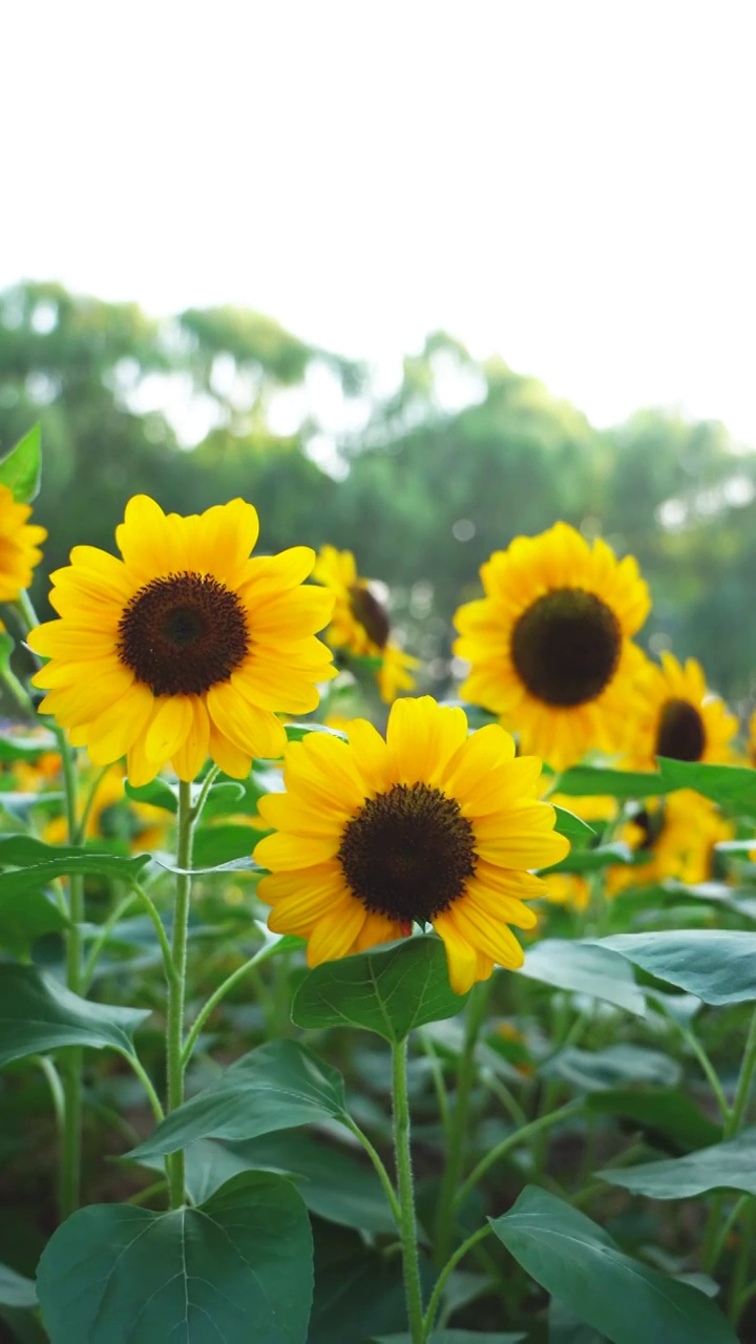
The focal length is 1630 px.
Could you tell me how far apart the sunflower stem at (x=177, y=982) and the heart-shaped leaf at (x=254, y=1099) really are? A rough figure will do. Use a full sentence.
Measured in 3D, the distance from the sunflower stem at (x=177, y=982) to the heart-shaped leaf at (x=254, y=1099) is 9 centimetres.
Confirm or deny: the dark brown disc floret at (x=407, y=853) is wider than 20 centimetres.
No
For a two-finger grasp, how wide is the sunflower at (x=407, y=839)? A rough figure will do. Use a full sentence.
The real-world width of the sunflower at (x=407, y=839) is close to 14 centimetres.
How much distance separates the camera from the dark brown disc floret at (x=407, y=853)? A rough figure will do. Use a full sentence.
Along the camera's viewing axis, the dark brown disc floret at (x=407, y=853) is 74 centimetres out.
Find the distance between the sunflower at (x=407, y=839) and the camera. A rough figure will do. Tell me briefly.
The camera depth at the sunflower at (x=407, y=839) is 74 centimetres.
